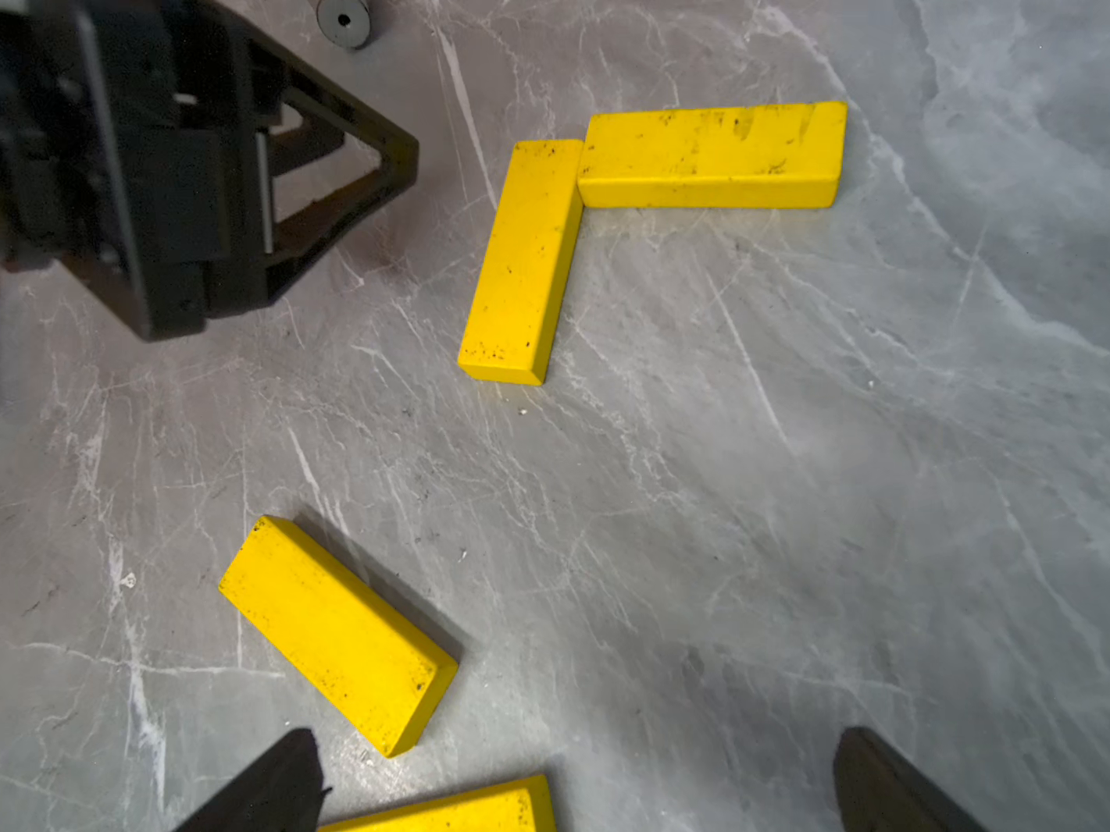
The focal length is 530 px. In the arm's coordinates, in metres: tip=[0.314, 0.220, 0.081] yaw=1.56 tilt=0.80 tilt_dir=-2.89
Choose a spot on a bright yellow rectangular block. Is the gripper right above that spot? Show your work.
Bright yellow rectangular block: pixel (533, 239)
Going straight down, the gripper lands at: (638, 708)
Error right in the picture ≈ -0.032 m
Error up in the picture ≈ 0.149 m
Picture right, in the arm's axes = (cos(yaw), sin(yaw)) = (cos(1.56), sin(1.56)) = (0.011, 1.000)
Picture up, in the arm's axes = (-sin(yaw), cos(yaw)) = (-1.000, 0.011)
Move = error right × picture right + error up × picture up = -0.032 × (0.011, 1.000) + 0.149 × (-1.000, 0.011) = (-0.149, -0.030) m
Target = tip + move = (0.314, 0.220) + (-0.149, -0.030) = (0.165, 0.190) m
Distance to move = √((-0.149)² + (-0.030)²) = 0.152 m
Lined up (within 0.02 m)? 0.152 ≥ 0.02, so no
